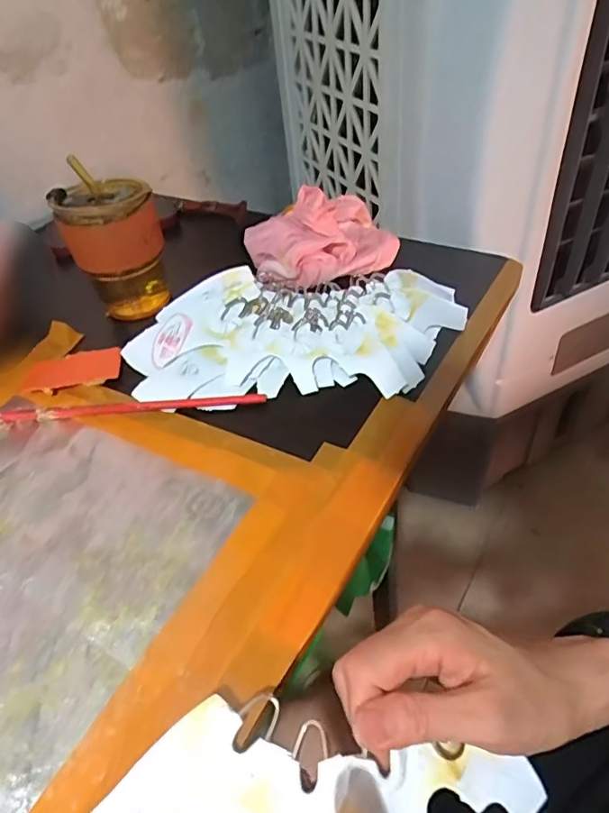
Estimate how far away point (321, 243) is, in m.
0.52
